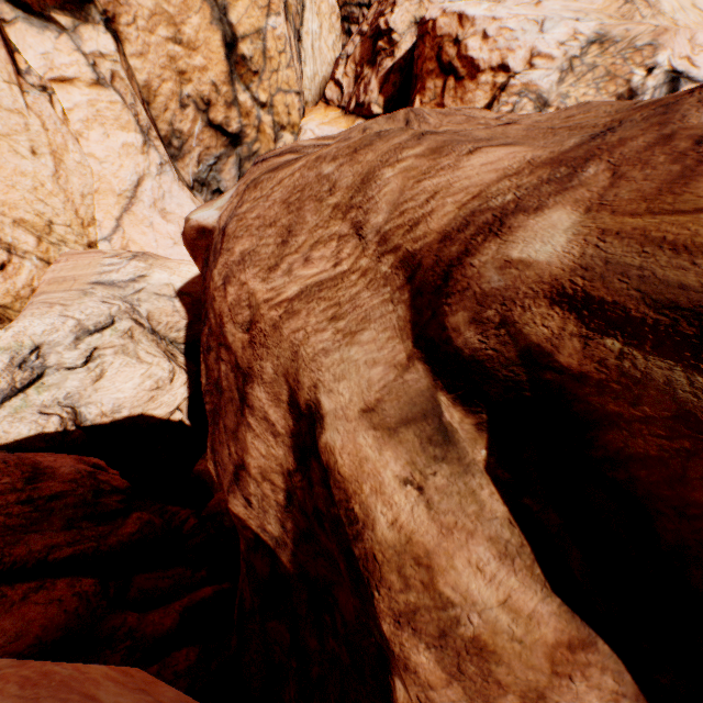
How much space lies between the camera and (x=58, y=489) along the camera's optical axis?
359 inches

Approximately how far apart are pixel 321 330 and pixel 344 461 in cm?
169

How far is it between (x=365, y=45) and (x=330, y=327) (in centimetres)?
3150

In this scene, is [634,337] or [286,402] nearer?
[634,337]

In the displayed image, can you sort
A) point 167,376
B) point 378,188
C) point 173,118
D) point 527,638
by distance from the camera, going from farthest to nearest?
point 173,118
point 167,376
point 378,188
point 527,638

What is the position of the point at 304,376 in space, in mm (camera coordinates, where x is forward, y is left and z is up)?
(4602, 611, -324)

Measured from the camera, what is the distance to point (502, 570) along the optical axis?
3197 mm

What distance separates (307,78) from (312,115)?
4.47 meters

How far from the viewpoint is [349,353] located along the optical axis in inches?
173

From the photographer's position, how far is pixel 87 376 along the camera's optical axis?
1303cm

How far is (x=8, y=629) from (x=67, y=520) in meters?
2.54

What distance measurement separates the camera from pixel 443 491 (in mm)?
3617

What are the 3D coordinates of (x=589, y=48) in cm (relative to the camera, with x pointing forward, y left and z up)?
(1866, -1262, 1606)

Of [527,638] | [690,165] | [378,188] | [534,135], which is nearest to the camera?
[527,638]

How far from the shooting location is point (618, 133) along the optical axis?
451 centimetres

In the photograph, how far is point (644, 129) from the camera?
4.30 metres

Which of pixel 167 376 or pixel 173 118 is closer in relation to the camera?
pixel 167 376

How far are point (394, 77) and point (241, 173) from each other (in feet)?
42.7

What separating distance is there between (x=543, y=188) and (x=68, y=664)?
6413mm

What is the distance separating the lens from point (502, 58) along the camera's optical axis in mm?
19594

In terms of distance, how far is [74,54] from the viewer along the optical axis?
1599 cm

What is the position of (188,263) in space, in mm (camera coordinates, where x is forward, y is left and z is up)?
(15914, 7385, 4003)

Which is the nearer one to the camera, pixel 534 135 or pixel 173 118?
pixel 534 135
